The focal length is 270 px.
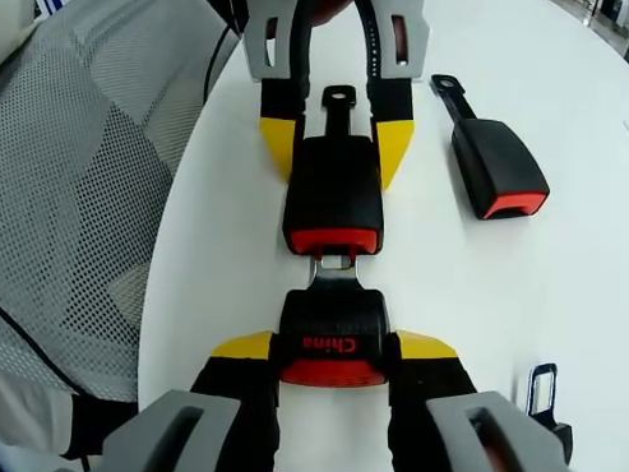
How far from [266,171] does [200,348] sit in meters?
0.13

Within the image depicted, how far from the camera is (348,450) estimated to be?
4.20 inches

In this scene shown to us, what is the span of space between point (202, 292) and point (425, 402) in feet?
0.45

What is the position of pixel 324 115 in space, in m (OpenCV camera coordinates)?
(0.008, -0.098, 0.204)

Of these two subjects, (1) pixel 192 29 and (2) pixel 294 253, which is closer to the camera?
(2) pixel 294 253

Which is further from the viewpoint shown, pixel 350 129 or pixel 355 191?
pixel 350 129

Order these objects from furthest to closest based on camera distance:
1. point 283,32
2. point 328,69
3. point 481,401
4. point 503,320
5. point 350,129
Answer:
point 328,69
point 350,129
point 503,320
point 283,32
point 481,401

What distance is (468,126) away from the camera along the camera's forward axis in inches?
6.04

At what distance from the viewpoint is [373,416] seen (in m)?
0.11

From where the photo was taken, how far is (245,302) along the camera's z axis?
0.488 feet

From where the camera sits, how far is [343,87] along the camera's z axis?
20.7 cm

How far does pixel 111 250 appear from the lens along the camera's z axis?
172mm

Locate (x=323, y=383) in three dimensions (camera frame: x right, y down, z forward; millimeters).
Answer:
(4, 65, 107)

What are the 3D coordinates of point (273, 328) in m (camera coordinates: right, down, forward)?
(-0.022, 0.051, 0.141)

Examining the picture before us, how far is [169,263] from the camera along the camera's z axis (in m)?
0.17

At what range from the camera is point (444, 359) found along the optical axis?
83mm

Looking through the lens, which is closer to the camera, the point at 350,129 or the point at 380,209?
the point at 380,209

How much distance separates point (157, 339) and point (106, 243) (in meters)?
0.09

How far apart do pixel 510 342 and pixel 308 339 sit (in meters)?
0.12

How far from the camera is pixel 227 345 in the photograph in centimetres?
9.4

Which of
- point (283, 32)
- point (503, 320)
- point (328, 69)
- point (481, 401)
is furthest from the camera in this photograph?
point (328, 69)

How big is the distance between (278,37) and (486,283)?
0.18 meters

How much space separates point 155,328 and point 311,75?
0.26m
